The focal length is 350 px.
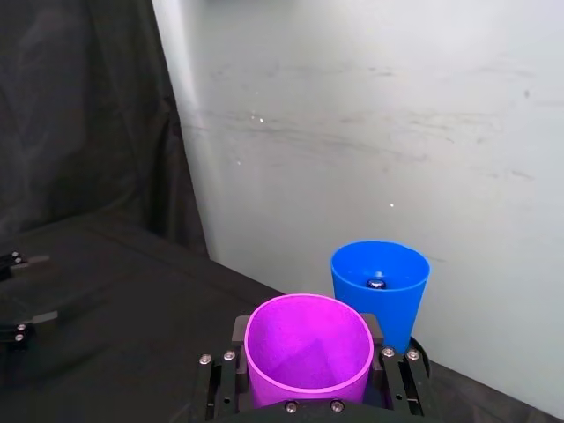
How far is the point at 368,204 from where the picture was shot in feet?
2.280

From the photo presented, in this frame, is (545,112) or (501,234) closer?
(545,112)

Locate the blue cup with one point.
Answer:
[380, 289]

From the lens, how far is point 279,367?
0.548 feet

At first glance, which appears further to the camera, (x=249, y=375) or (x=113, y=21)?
(x=113, y=21)

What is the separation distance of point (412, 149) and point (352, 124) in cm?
12.4

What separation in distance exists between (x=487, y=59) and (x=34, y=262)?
0.629 metres

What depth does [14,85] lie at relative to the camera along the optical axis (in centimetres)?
65.2

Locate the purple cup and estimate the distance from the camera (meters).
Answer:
[306, 351], 0.167 meters

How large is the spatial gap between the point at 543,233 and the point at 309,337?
20.73 inches

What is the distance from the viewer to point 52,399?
343 mm

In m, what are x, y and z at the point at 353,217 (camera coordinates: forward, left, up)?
(0.729, -0.152, -0.011)

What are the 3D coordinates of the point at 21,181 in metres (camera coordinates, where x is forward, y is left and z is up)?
(0.692, 0.523, 0.063)

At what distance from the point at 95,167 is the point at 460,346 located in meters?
0.853

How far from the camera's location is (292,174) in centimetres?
79.3

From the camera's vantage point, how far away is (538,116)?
479mm

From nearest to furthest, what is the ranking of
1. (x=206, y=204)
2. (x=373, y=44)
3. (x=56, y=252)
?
(x=373, y=44)
(x=56, y=252)
(x=206, y=204)

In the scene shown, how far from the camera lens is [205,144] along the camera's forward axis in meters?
0.947

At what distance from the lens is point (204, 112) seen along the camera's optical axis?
2.970 ft
